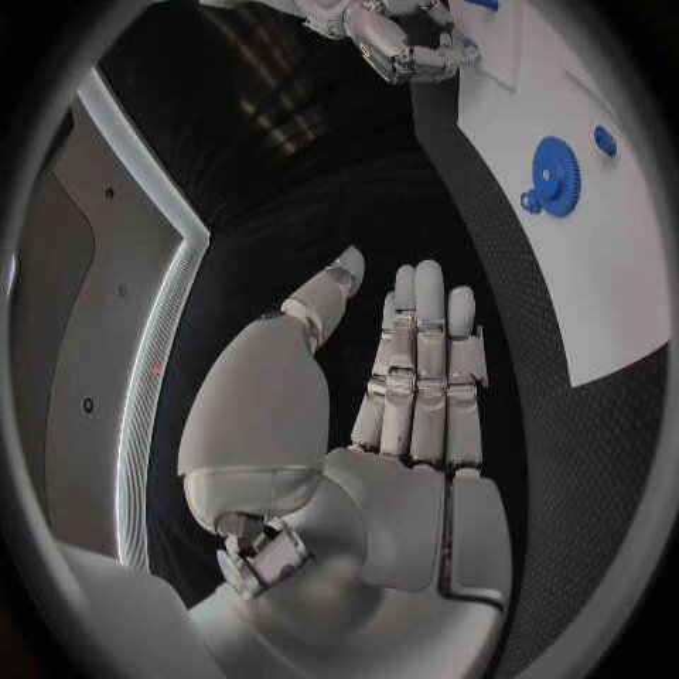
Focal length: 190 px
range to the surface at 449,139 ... 251 mm
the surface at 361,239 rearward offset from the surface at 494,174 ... 661 mm
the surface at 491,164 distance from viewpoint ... 173 mm
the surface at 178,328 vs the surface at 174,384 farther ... the surface at 178,328
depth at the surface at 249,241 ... 1103 mm
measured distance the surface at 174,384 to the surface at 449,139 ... 1543 mm
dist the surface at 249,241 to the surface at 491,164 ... 1267 mm
